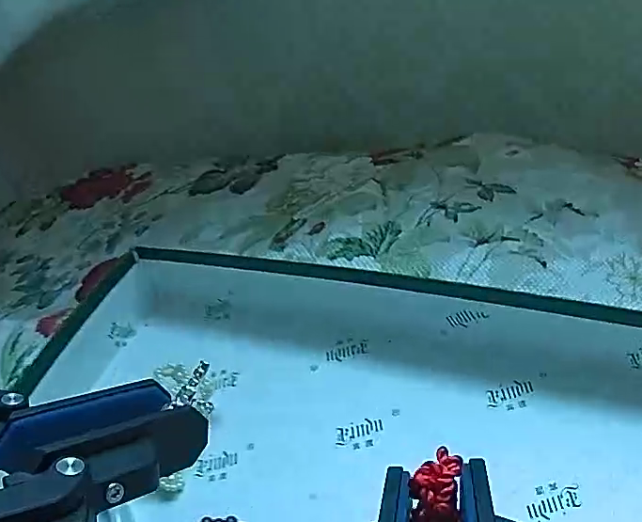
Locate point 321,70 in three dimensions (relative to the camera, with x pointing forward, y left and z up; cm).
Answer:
(45.3, 0.5, 15.5)

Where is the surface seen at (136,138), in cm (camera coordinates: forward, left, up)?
(54.9, 18.6, 12.4)

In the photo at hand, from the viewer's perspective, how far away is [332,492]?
0.650 ft

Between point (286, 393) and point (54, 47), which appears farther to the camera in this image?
point (54, 47)

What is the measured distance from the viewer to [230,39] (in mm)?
463

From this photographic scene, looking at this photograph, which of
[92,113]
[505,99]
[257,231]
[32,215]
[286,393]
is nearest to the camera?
[286,393]

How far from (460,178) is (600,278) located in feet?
0.383

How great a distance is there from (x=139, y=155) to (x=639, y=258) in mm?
467

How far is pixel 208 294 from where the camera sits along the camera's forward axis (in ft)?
0.944

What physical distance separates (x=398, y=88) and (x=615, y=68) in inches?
6.57

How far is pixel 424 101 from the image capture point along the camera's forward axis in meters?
0.440

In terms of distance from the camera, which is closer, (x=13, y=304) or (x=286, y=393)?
(x=286, y=393)

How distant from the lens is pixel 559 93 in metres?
0.394

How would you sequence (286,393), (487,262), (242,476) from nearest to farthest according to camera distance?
1. (242,476)
2. (286,393)
3. (487,262)

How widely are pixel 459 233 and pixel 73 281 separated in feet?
0.915

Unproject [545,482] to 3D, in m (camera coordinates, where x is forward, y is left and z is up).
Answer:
(0.177, -0.076, -0.076)

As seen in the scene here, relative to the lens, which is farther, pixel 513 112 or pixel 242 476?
pixel 513 112

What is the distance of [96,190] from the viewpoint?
1.695 feet

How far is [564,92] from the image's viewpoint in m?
0.392

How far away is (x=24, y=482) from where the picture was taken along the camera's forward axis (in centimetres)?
10.6

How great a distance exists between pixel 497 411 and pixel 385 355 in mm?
56

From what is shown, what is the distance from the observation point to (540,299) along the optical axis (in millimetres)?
199

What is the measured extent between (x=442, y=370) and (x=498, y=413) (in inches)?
1.25
